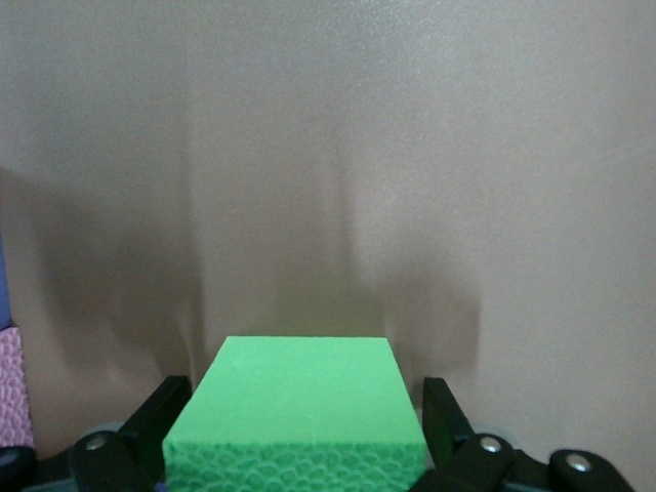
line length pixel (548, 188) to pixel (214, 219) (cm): 12
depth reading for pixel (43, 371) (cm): 15
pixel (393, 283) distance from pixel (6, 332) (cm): 14
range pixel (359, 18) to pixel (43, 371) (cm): 17
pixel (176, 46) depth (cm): 13
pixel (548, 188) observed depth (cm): 14
